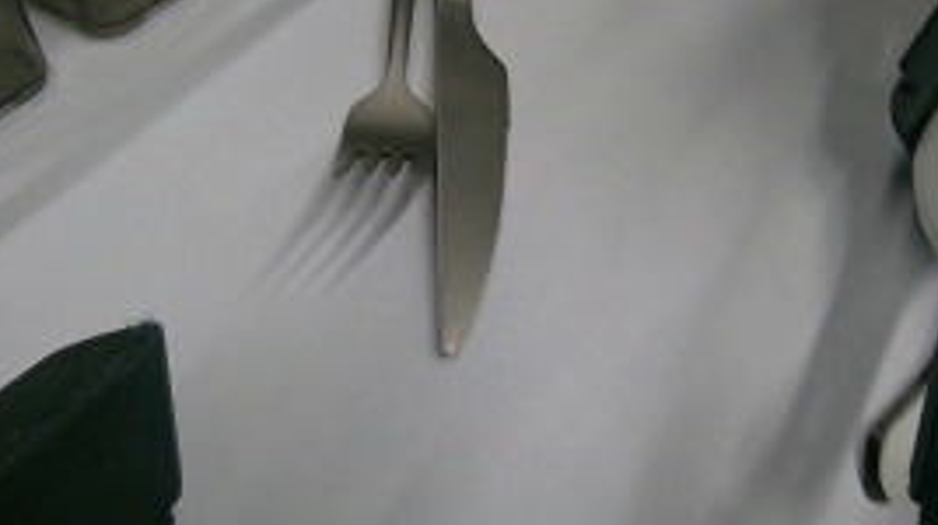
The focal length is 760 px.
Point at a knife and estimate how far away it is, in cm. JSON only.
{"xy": [467, 64], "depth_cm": 20.9}
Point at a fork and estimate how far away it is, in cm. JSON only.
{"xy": [390, 117], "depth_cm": 19.5}
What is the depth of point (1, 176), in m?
0.176
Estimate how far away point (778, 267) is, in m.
0.178
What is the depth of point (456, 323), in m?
0.160
